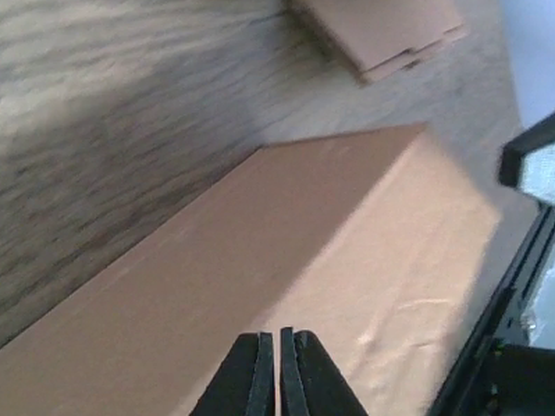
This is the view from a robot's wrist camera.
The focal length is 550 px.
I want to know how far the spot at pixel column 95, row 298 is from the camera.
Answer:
18.8 centimetres
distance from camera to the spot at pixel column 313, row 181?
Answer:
21.1 centimetres
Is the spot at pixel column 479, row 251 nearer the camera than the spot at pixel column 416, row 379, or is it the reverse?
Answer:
The spot at pixel column 416, row 379
